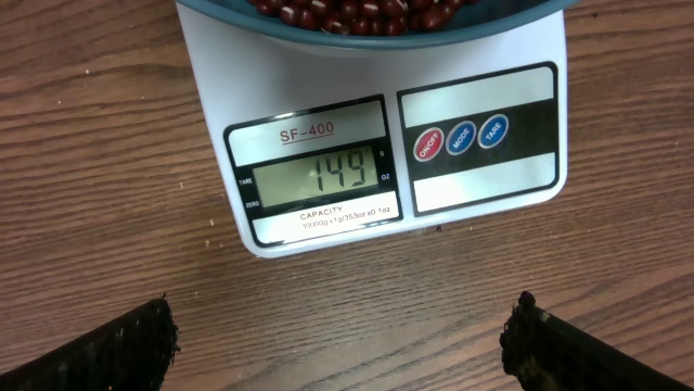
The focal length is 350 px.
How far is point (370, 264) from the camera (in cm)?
18.0
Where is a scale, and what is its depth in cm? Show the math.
Pixel: (376, 144)
Edge pixels: (209, 130), (566, 130)
Size in the image = 566 - 209 = 357 px
Physical size: about 15.4 cm
Distance from the camera = focal length * physical size / size in the image = 350 * 15.4 / 357 = 15.1 cm
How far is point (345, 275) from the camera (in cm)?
18.1
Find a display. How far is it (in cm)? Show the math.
Pixel: (326, 174)
Edge pixels: (258, 188), (374, 164)
Size in the image = sqrt((374 - 258)^2 + (188 - 164)^2) = 118 px
Physical size: about 5.1 cm
Distance from the camera = focal length * physical size / size in the image = 350 * 5.1 / 118 = 15.1 cm
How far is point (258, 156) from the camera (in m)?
0.149
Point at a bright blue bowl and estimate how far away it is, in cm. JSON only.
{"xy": [475, 15], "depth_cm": 10.2}
